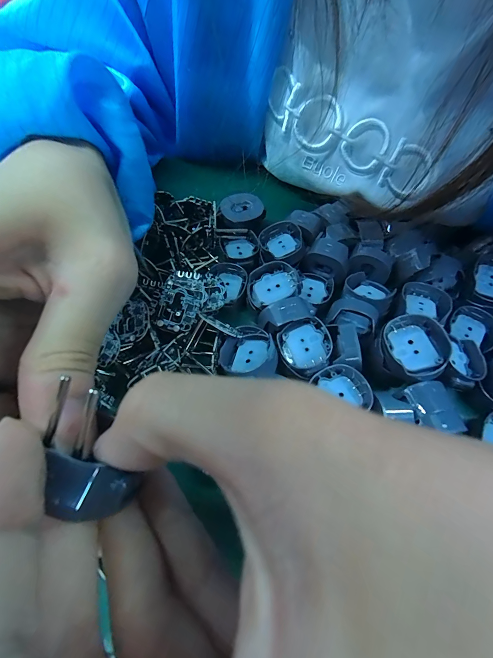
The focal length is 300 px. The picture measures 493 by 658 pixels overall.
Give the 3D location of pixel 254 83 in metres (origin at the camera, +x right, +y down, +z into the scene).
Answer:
(0.005, -0.146, 0.180)

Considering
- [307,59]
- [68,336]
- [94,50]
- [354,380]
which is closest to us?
[68,336]

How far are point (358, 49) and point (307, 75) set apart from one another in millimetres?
27

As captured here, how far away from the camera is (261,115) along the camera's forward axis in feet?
0.643

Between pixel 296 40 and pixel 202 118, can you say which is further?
pixel 202 118

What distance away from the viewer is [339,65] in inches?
6.32

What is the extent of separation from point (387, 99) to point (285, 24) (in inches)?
2.54

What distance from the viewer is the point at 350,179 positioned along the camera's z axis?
19.5cm

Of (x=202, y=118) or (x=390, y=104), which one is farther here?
(x=202, y=118)

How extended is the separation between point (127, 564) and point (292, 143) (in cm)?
22.2

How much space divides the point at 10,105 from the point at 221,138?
0.507 ft

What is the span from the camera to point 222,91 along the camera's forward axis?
192 mm

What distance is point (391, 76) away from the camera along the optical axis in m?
0.155

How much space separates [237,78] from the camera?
183mm

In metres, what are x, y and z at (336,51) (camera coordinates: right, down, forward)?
(0.046, -0.143, 0.156)

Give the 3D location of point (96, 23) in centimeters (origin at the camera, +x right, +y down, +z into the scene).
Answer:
(-8.7, -17.7, 17.5)

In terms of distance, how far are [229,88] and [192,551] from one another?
23.5 cm

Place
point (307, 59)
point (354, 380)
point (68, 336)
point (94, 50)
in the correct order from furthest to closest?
point (94, 50) > point (307, 59) > point (354, 380) > point (68, 336)

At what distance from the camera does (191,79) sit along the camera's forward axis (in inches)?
7.45

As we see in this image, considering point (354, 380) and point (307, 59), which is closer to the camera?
point (354, 380)

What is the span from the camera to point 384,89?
0.160 metres

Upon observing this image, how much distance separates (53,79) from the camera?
0.335 feet

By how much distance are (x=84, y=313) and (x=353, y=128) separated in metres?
0.181
